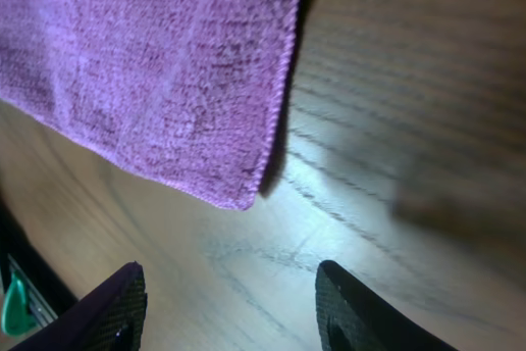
Query: I need to line up with the cloth near (x=142, y=65). How far sideways?
(a) right: 1.6 in (b) left: 1.6 in
Result: (b)
Query: After a 2 in push forward along its pointing axis, is the end effector still shy of the cloth near (x=142, y=65)?
(a) No (b) Yes
Result: (b)
